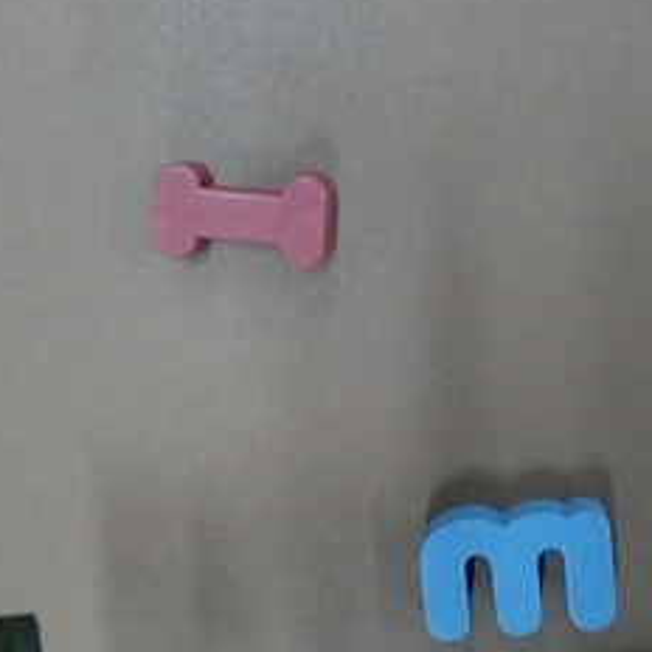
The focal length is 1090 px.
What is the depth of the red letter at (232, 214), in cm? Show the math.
Real size ≈ 3.4 cm
Endpoints: (152, 209), (337, 222)
Size in the image = √((337 − 152)² + (222 − 209)²) = 185 px
Distance = focal length × real size ÷ size in the image = 1090 × 3.4 ÷ 185 = 20.0 cm
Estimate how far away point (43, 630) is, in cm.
21.6
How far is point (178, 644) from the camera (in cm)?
21.6
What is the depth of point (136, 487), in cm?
21.2
